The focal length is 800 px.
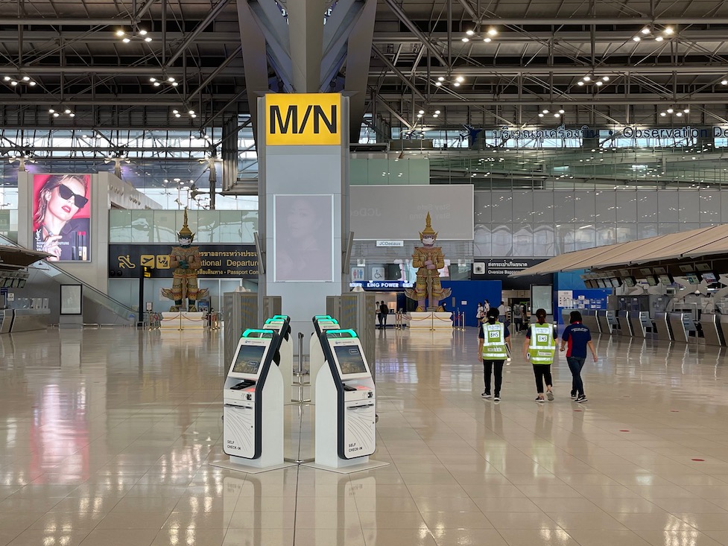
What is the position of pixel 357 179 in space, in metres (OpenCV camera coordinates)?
(-0.37, -4.68, 39.98)

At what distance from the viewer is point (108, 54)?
3167cm

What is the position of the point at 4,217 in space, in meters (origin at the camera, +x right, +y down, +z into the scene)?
(-20.00, -3.11, 43.17)

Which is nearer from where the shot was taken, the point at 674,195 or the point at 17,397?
the point at 17,397

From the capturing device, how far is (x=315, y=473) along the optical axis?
22.8 ft

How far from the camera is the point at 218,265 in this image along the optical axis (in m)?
44.0

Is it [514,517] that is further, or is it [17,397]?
[17,397]

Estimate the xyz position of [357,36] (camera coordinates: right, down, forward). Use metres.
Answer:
(-0.20, -6.51, 22.03)

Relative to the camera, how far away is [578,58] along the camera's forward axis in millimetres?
32895

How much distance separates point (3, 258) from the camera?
33758 millimetres

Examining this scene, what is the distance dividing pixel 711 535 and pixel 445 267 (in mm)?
37674

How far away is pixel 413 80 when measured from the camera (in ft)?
103

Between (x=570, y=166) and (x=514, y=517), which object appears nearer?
(x=514, y=517)

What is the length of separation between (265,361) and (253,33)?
1664cm

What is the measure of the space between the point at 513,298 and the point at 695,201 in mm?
12512

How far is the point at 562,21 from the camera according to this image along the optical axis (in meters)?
22.2

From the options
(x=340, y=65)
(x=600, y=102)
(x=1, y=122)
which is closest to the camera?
(x=340, y=65)

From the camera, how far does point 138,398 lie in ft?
39.1

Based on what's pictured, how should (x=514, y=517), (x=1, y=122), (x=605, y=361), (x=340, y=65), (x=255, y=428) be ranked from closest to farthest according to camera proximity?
(x=514, y=517)
(x=255, y=428)
(x=605, y=361)
(x=340, y=65)
(x=1, y=122)

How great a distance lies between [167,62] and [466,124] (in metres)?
23.0

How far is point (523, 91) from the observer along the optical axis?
37.1 m

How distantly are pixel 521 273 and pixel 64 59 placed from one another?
79.6 ft

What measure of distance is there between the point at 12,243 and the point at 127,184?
840 centimetres
